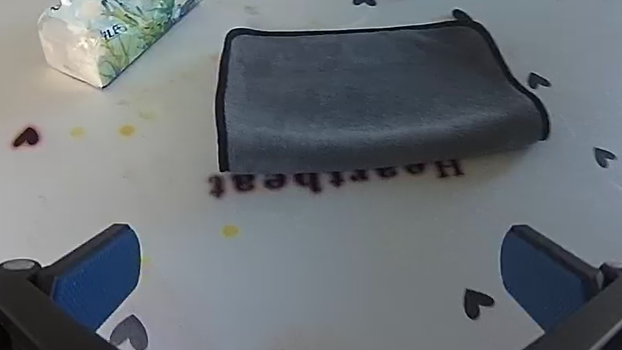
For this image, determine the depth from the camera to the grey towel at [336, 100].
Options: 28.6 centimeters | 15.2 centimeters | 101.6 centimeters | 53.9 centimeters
53.9 centimeters
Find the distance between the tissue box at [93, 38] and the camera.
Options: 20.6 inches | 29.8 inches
20.6 inches
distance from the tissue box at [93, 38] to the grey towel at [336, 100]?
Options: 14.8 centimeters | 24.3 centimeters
24.3 centimeters
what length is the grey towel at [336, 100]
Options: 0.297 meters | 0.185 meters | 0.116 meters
0.297 meters
